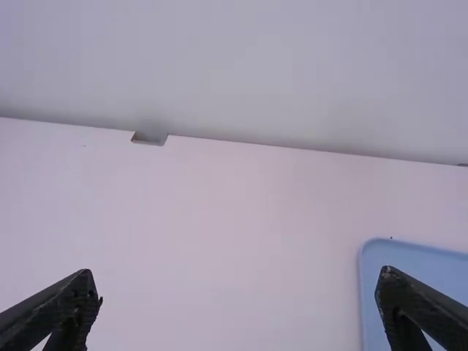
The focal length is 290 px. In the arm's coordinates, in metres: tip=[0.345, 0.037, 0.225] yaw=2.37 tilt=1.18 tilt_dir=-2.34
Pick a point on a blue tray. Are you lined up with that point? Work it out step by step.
Blue tray: at (441, 268)
Spot straight below the gripper: below the picture
Offset right in the picture ≈ 0.265 m
Offset up in the picture ≈ 0.122 m
Picture right, in the arm's axes = (cos(yaw), sin(yaw)) = (cos(2.37), sin(2.37)) = (-0.717, 0.697)
Picture up, in the arm's axes = (-sin(yaw), cos(yaw)) = (-0.697, -0.717)
Move = offset right × picture right + offset up × picture up = 0.265 × (-0.717, 0.697) + 0.122 × (-0.697, -0.717) = (-0.275, 0.097) m
Goal = tip + move = (0.345, 0.037) + (-0.275, 0.097) = (0.070, 0.134) m
Distance to move = √((-0.275)² + 0.097²) = 0.292 m
Lined up (within 0.02 m)? 0.292 ≥ 0.02, so no
